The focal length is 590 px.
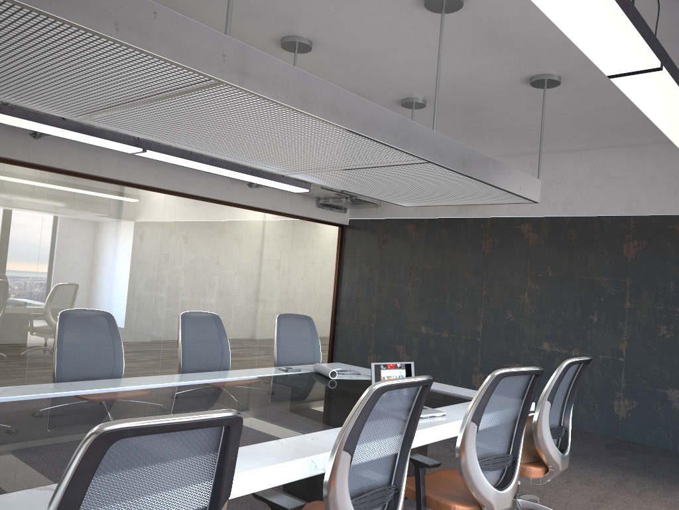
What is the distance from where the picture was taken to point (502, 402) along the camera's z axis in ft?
9.78

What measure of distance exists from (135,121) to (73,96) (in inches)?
17.6

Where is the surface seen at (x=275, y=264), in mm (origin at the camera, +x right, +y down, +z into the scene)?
(-935, 140, 8589)

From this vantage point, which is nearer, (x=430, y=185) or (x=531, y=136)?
(x=430, y=185)

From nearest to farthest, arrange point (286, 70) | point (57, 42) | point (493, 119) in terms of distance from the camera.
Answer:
point (57, 42)
point (286, 70)
point (493, 119)

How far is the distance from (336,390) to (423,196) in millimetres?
2007

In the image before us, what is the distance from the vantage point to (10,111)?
414cm

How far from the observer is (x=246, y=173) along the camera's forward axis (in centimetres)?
575

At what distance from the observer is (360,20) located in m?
4.16

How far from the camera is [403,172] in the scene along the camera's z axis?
422 centimetres

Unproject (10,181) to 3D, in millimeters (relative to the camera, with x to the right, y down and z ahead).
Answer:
(-3288, -733, 5885)

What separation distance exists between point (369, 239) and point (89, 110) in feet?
20.9

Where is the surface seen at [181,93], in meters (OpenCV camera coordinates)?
(-0.72, -0.73, 2.68)

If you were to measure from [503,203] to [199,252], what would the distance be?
4.10 meters

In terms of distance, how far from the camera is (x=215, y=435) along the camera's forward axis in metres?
1.54

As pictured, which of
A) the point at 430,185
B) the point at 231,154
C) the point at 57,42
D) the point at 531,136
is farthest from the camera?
the point at 531,136

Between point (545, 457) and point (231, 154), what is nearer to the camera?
point (545, 457)

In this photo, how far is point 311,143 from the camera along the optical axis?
3.54 metres

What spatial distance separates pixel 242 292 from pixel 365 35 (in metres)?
4.59

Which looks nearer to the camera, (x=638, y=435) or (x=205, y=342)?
(x=205, y=342)

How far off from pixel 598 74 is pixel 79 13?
4.14 m

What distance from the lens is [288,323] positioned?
17.9 ft

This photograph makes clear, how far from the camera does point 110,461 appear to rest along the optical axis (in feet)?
4.50
